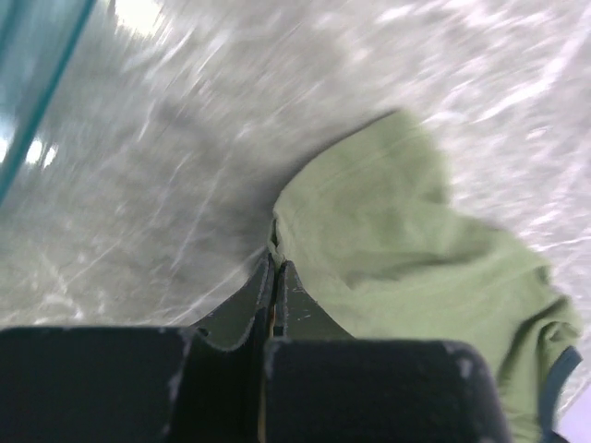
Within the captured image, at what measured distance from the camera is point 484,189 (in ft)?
1.042

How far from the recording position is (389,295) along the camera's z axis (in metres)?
0.301

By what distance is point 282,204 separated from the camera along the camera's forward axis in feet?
0.762

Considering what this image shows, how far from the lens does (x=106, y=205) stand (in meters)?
0.191

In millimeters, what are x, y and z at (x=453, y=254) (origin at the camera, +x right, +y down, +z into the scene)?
(139, 26, 314)

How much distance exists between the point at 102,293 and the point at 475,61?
29.3 cm

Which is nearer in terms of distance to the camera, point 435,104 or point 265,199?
point 265,199

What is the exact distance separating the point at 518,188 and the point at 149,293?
0.332 meters

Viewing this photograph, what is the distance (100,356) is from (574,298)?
61.6 cm

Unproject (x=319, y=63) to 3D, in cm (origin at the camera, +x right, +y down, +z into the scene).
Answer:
(1.5, -9.4, 21.0)

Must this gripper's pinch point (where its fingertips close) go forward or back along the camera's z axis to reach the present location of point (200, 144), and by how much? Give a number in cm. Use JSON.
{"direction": "forward", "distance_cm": 5.0}

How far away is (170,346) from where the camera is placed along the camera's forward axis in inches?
1.31

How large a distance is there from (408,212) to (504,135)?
115mm

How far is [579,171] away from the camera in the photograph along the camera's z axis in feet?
1.221

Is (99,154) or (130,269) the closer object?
(99,154)

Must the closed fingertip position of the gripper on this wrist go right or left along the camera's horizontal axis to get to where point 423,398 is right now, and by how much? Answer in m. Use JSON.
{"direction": "right", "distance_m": 0.017}

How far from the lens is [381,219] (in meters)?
0.271

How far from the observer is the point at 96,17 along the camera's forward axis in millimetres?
159

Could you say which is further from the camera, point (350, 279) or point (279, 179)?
point (350, 279)

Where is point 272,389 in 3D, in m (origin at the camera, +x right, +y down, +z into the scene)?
(-0.002, 0.014, 0.031)

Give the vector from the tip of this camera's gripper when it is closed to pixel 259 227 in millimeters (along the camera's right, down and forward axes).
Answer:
(-16, -15, 87)

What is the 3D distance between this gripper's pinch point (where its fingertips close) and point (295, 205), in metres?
0.094

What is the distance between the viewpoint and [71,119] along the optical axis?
170 mm

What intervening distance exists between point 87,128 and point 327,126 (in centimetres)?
13.4

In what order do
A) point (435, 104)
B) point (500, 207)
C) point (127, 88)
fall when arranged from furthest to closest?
point (500, 207) > point (435, 104) > point (127, 88)

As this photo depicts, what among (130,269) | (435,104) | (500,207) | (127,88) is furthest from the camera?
(500,207)

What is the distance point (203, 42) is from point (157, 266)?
0.418 feet
